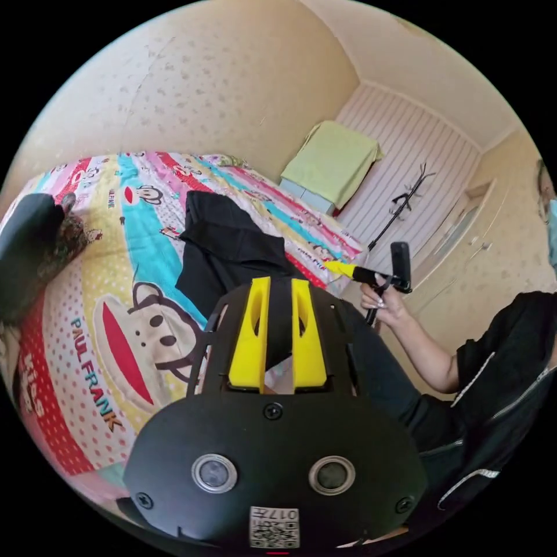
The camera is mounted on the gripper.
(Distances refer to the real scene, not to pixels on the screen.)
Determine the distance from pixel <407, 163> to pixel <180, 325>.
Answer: Between pixel <407, 163> and pixel <180, 325>, the distance is 108 in.
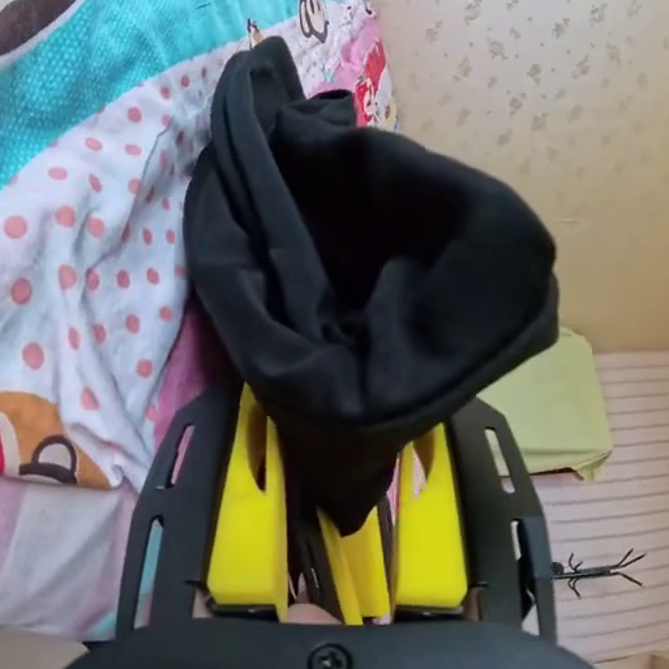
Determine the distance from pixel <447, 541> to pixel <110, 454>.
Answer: Between pixel <447, 541> and pixel <110, 454>, the distance is 5 in.
